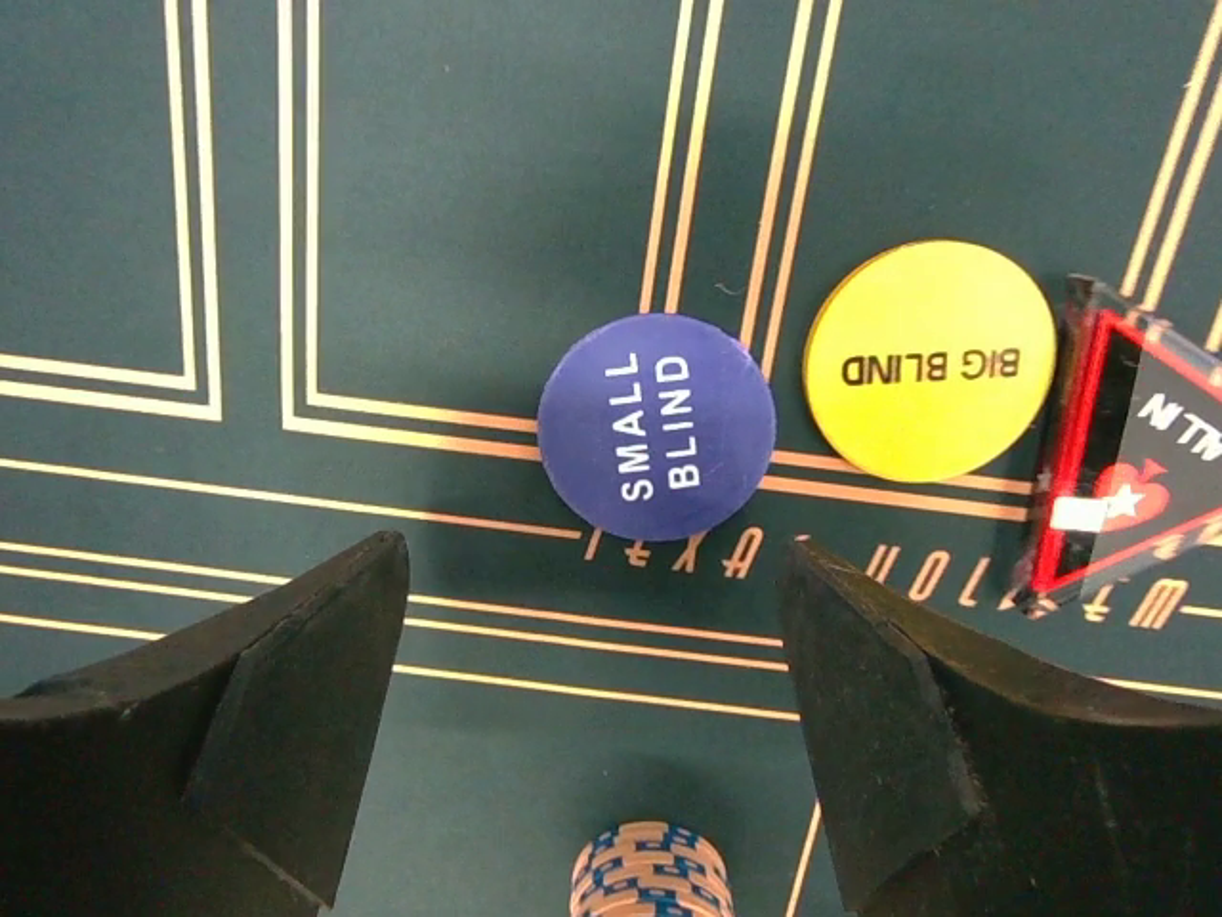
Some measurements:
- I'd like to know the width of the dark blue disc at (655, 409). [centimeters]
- Roughly 4.7 cm.
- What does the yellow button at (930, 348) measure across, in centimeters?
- My estimate is 4.8 cm.
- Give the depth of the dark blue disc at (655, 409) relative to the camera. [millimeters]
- Close to 149 mm.
